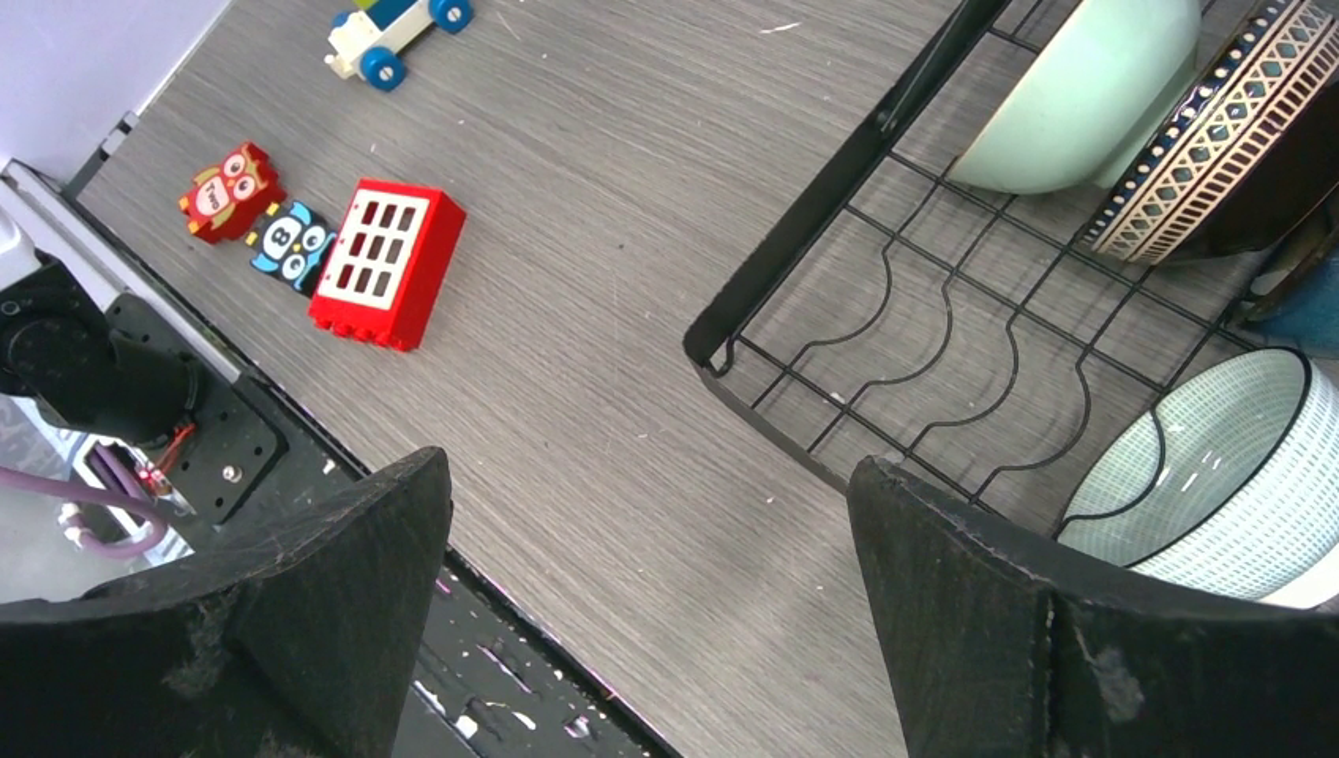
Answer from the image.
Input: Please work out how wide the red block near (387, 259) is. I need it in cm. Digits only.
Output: 7
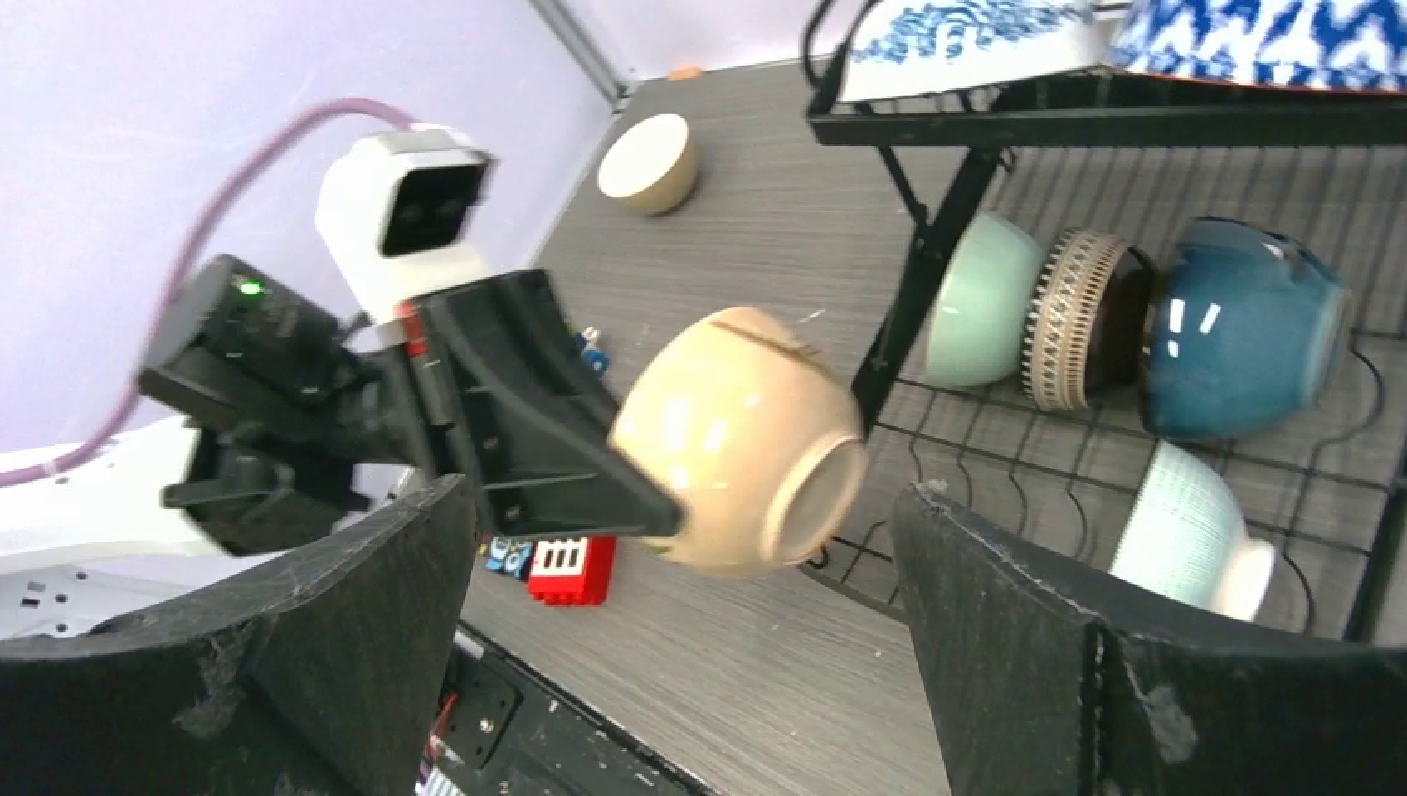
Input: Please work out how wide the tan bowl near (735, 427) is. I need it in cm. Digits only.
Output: 9
